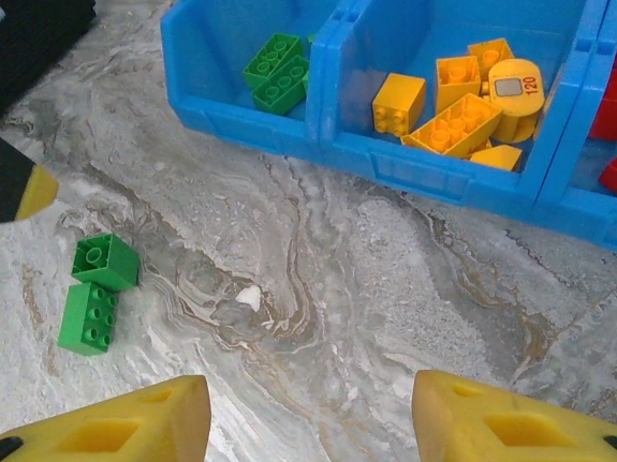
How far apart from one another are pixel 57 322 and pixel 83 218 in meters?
0.104

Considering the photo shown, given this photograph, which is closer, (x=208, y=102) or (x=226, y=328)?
(x=226, y=328)

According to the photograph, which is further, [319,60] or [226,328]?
[226,328]

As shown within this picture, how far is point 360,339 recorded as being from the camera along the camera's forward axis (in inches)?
11.38

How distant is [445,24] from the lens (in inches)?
16.42

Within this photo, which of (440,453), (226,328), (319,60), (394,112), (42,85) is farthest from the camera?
(42,85)

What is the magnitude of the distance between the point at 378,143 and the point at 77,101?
39.3cm

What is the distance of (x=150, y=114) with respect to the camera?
18.06 inches

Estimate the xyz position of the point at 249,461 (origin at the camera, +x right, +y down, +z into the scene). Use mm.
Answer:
(-38, 147, 264)

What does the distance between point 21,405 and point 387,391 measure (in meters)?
0.276

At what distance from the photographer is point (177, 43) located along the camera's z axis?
13.69 inches

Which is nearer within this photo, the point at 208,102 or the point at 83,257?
the point at 83,257

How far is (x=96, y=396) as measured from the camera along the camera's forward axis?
30.7 cm

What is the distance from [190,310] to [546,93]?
0.342 meters

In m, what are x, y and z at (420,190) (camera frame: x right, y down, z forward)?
(0.081, -0.030, 0.306)

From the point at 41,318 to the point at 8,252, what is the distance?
9.5cm

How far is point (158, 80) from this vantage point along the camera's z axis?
0.486 meters

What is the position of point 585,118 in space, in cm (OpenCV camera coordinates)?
(15.0, -6.1, 22.5)

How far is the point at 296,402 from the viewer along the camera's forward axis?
0.276 metres

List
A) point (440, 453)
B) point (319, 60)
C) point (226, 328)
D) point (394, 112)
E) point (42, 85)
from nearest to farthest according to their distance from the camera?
point (440, 453) → point (319, 60) → point (226, 328) → point (394, 112) → point (42, 85)

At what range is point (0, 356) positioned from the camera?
0.342 meters

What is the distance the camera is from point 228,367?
0.978ft

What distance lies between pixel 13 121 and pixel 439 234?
513mm
